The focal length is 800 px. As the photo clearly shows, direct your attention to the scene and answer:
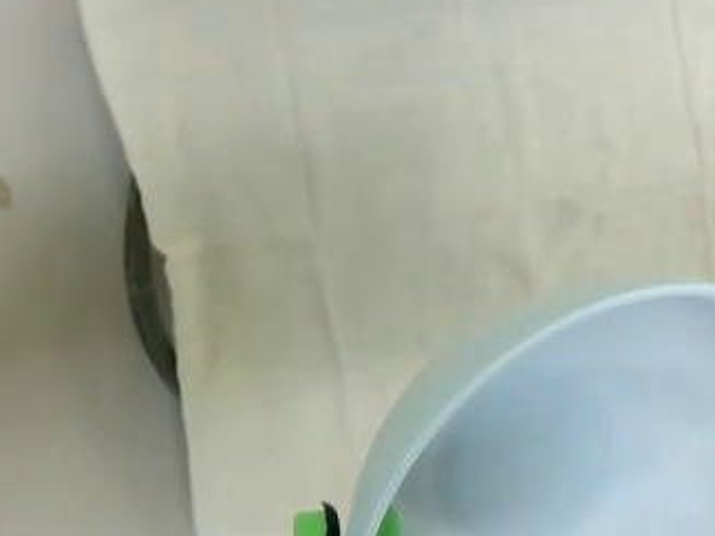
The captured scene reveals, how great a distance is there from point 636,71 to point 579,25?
39 mm

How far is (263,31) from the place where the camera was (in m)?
0.35

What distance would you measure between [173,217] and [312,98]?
0.08 metres

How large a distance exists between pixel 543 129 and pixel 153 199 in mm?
187

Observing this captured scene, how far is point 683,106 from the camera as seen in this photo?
387 mm

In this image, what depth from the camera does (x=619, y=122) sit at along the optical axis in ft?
1.25

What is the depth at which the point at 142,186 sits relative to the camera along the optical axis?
351 mm

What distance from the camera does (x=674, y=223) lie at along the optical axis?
39.5 cm

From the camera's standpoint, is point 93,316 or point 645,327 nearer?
point 645,327

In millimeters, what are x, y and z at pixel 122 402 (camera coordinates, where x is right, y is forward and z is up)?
(-119, 393, -69)

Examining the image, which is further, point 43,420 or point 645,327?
point 43,420

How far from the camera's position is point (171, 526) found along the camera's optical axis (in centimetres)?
41.8

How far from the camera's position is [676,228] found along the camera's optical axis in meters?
0.40

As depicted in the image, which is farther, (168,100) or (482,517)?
(168,100)

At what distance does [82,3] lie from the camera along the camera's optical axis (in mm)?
332

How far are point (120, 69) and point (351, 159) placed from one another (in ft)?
0.37

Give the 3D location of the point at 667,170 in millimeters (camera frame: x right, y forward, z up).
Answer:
(161, 391, 50)

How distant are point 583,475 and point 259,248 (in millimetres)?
221

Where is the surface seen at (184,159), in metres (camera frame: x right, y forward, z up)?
(-0.078, 0.353, 0.049)

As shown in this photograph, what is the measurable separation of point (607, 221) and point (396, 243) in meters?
0.11

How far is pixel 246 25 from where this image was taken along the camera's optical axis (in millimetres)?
352
